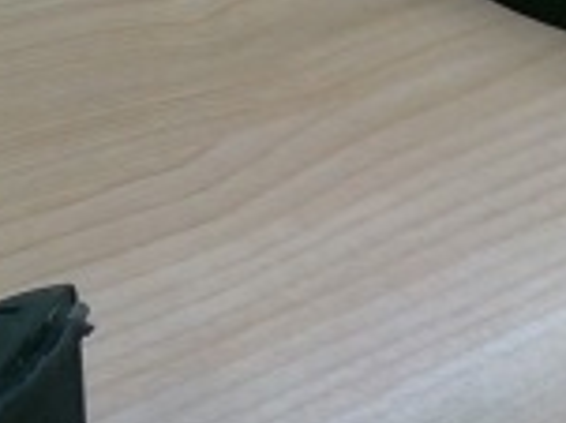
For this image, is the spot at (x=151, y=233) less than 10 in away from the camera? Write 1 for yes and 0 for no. 1
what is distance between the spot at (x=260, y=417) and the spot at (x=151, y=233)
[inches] 2.0 in.
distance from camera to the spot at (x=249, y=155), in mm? 195 mm.
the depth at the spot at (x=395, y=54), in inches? 8.8 in.
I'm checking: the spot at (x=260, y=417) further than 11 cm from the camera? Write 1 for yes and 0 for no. 1
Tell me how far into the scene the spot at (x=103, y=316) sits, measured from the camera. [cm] 16.2 cm.
